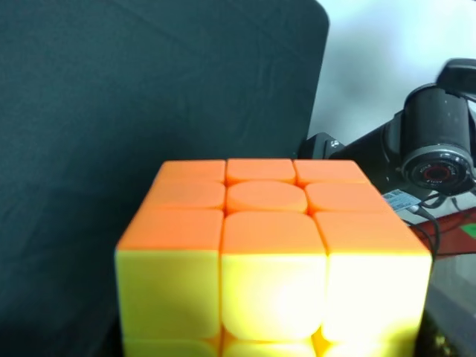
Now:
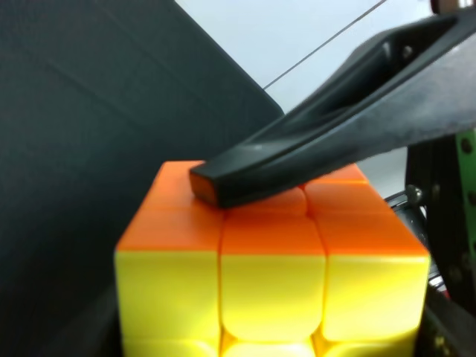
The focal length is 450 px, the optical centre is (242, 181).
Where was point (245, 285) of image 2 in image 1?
moved
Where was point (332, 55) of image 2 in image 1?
out of view
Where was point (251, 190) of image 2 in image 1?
moved
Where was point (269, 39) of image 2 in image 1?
out of view
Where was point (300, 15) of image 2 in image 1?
out of view
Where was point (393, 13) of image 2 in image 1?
out of view
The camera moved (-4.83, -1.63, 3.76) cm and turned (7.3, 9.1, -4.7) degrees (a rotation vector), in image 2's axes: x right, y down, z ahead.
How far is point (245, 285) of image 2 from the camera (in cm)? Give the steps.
Match in image 1: it moved, so can't triangulate
Depth ≈ 7.6 cm
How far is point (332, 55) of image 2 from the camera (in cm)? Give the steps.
Match in image 1: out of view, so can't triangulate
Depth ≈ 44.6 cm
